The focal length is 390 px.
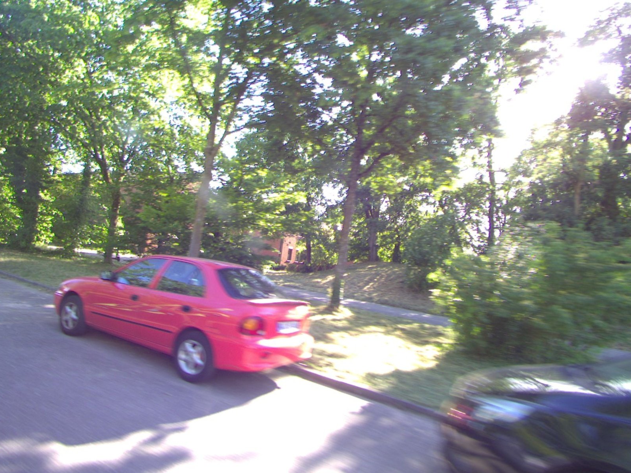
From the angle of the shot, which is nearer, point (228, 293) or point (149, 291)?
point (228, 293)

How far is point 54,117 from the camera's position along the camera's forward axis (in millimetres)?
12405

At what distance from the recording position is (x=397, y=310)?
53.4 ft

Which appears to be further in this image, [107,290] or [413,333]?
[413,333]

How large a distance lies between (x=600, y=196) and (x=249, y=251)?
1482 cm

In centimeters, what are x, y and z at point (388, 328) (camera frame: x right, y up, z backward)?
(186, -228, -999)

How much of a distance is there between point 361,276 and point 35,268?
16.2 metres

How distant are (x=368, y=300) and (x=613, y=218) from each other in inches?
442

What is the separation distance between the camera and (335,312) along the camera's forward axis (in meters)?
10.9

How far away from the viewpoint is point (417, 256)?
18.1 m

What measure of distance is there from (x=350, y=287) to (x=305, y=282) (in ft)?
9.58

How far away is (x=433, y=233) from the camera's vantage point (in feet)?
62.0

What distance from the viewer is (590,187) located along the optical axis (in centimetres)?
1656

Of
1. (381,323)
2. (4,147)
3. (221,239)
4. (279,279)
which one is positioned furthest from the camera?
(279,279)

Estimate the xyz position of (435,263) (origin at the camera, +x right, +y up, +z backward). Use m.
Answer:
(5.58, -1.22, -18.38)

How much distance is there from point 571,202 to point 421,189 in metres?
9.31

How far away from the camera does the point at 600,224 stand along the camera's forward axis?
1554cm

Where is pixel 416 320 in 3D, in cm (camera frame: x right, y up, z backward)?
(344, -277, -1336)

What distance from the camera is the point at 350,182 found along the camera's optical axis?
1141 cm

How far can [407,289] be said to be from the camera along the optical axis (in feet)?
63.2

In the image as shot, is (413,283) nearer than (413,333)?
No

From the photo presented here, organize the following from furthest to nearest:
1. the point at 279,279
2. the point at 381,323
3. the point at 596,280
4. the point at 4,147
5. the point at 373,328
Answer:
the point at 279,279 → the point at 4,147 → the point at 381,323 → the point at 373,328 → the point at 596,280

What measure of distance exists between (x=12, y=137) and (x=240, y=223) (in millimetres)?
9920
